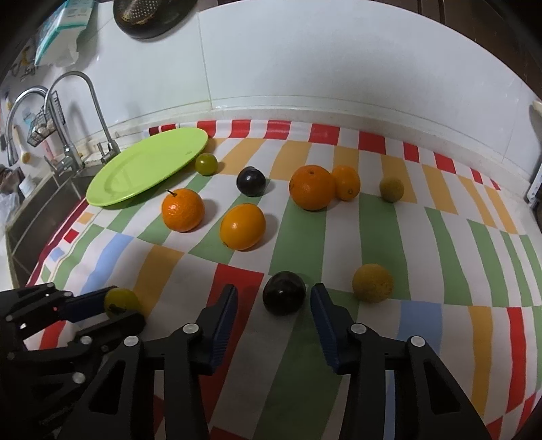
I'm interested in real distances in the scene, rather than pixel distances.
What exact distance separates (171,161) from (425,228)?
0.33m

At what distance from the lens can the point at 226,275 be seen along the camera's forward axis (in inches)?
5.83

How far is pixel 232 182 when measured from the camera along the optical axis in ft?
0.75

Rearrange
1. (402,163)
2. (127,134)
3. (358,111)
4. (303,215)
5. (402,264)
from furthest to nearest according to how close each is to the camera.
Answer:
(127,134) > (358,111) > (402,163) > (303,215) > (402,264)

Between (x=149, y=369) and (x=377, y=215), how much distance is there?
0.20 meters

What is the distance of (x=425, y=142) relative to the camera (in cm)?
25.0

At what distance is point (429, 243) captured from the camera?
0.15 meters

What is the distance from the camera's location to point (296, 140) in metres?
0.29

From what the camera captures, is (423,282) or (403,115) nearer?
(423,282)

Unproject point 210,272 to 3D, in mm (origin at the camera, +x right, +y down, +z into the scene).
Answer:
(-47, 30, 150)

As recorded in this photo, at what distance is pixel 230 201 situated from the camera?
0.20 meters

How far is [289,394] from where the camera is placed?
9.2 centimetres

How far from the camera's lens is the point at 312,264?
0.496 feet

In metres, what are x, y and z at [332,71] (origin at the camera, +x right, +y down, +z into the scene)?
(0.087, -0.241, 0.236)

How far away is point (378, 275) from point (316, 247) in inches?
2.22

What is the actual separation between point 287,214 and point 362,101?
0.24 metres

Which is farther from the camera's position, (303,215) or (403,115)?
(403,115)

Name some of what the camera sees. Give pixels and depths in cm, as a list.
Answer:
- yellowish round fruit (373,283): 11.6 cm
- small olive fruit (391,190): 18.2 cm
- dark plum (284,293): 11.5 cm
